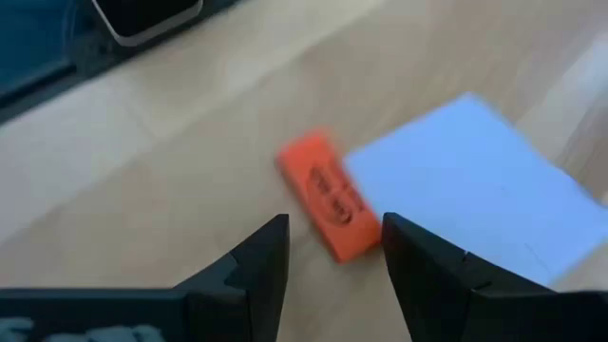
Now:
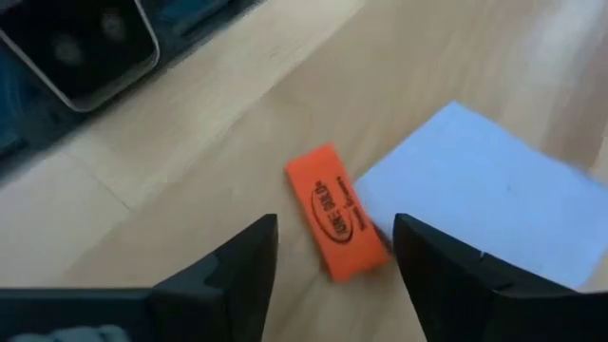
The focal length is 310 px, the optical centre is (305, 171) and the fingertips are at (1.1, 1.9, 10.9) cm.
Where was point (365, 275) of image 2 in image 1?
[364, 255]
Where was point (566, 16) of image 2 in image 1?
out of view
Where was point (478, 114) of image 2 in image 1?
[489, 112]
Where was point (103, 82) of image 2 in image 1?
[149, 21]
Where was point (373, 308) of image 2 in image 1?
[371, 285]
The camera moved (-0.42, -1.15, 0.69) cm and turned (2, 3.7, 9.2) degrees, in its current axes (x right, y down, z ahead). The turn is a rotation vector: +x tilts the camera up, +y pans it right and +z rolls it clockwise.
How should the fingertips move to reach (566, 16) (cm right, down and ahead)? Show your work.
Match in image 1: out of view, so can't triangulate
Depth ≈ 18.8 cm
Right of the camera ≈ 16.1 cm
Down from the camera ≈ -9.5 cm
From the fingertips = (right, down, depth) − fingertips = (16.1, -9.5, 18.8) − (1.1, 1.9, 10.9) = (15.0, -11.4, 7.9) cm
Between the fingers? no
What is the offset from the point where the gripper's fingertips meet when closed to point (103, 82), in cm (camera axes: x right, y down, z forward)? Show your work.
Match in image 1: (149, 21)
Lens distortion: small
With the camera's turn undone = (149, 21) rotated by (-2, -3.7, -9.2) degrees = (104, 58)
Shift in y = 58 − 82 = -24 px
Pixels from centre = 58 − 171 = -113 px
Depth = (focal length × move down − pixels from centre × move ahead) ÷ shift = (310 × (-1.15) − (-113) × 0.69) ÷ (-24) = (-356.5 − (-77.97)) ÷ (-24) = -278.53 ÷ (-24) = 11.6 cm
Right of the camera ≈ -7.7 cm
Down from the camera ≈ -3.4 cm
From the fingertips = (right, down, depth) − fingertips = (-7.7, -3.4, 11.6) − (1.1, 1.9, 10.9) = (-8.8, -5.3, 0.7) cm
Between the fingers? no
